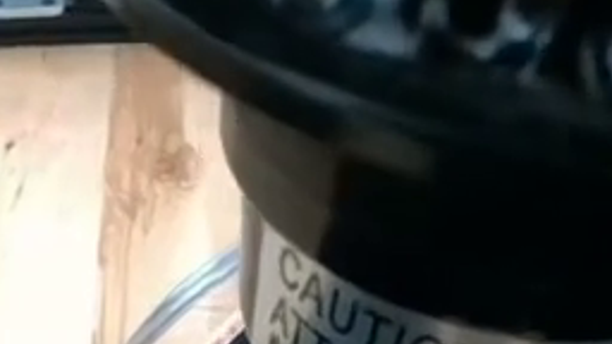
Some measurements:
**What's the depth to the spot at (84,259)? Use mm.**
277 mm

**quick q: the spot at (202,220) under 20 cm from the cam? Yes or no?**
No

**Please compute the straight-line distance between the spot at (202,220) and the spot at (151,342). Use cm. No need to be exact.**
7 cm

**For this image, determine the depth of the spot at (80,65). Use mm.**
372 mm

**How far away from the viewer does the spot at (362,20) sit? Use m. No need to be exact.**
0.04 m

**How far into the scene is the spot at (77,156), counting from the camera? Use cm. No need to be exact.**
32 cm

